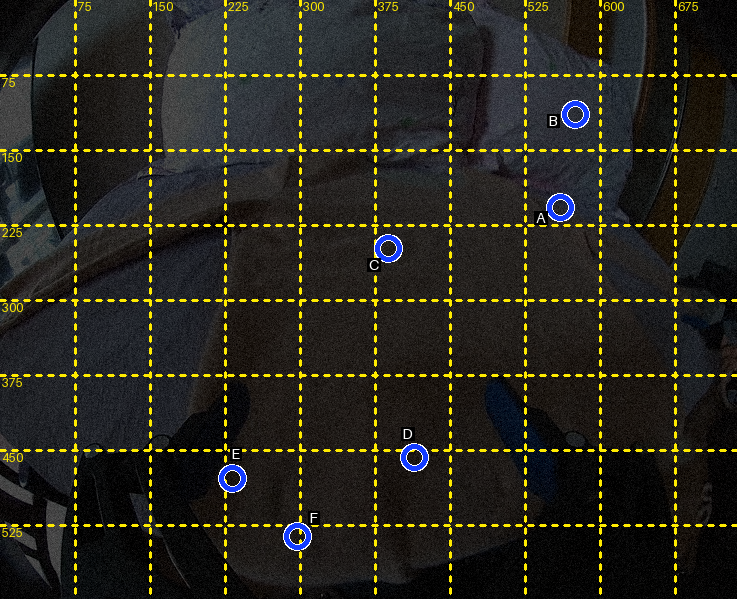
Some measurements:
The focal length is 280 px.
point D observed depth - 0.117 m
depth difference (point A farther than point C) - 0.188 m
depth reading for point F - 0.084 m
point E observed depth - 0.097 m
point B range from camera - 0.333 m
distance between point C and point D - 0.164 m
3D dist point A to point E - 0.586 m
